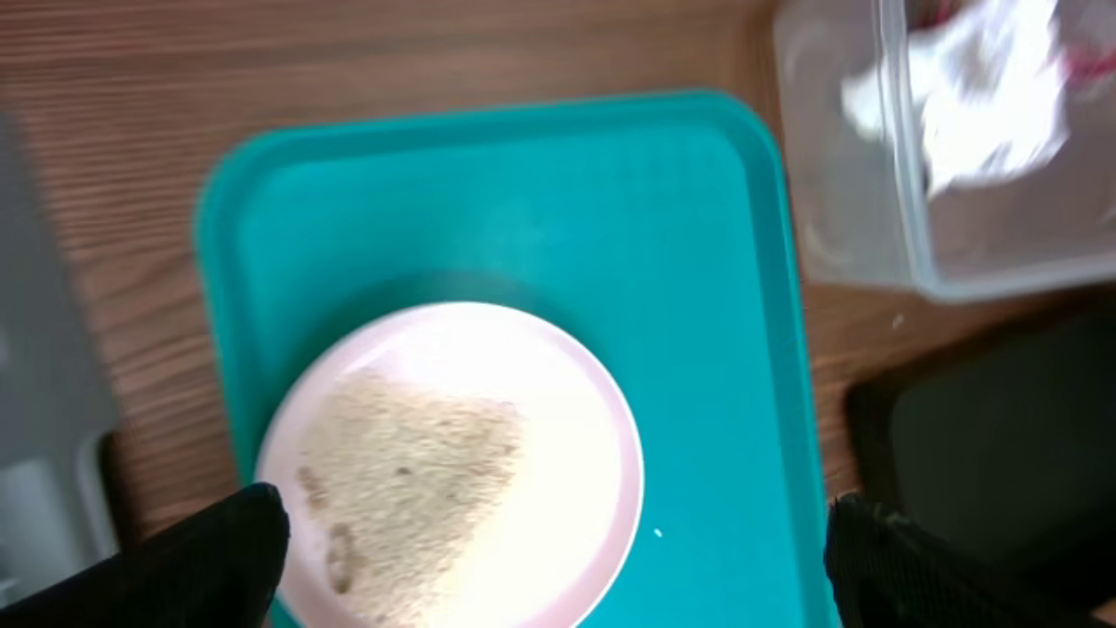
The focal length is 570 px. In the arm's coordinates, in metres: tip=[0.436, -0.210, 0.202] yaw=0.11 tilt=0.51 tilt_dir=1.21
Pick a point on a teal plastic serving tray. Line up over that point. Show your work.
Teal plastic serving tray: pixel (583, 211)
Spot straight below the gripper: (463, 378)
Offset right in the picture ≈ 0.063 m
Offset up in the picture ≈ 0.089 m
Picture right, in the arm's axes = (cos(yaw), sin(yaw)) = (cos(0.11), sin(0.11)) = (0.994, 0.110)
Picture up, in the arm's axes = (-sin(yaw), cos(yaw)) = (-0.110, 0.994)
Move = offset right · picture right + offset up · picture up = 0.063 · (0.994, 0.110) + 0.089 · (-0.110, 0.994) = (0.053, 0.095) m
Target = tip + move = (0.436, -0.210) + (0.053, 0.095) = (0.489, -0.115) m
Distance to move = √(0.053² + 0.095²) = 0.109 m
Lined up before the move (within 0.02 m)? 0.109 ≥ 0.02, so no
